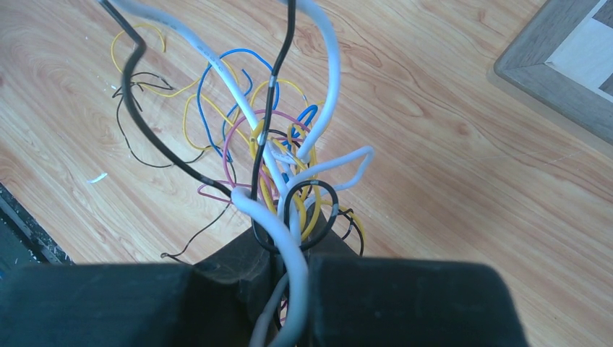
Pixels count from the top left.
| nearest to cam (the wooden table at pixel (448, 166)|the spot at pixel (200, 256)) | The wooden table at pixel (448, 166). |
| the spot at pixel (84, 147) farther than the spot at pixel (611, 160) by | 6 inches. |
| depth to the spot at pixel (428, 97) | 9 inches. |
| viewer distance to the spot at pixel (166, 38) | 12 inches. |
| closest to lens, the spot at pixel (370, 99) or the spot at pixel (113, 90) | The spot at pixel (370, 99). |
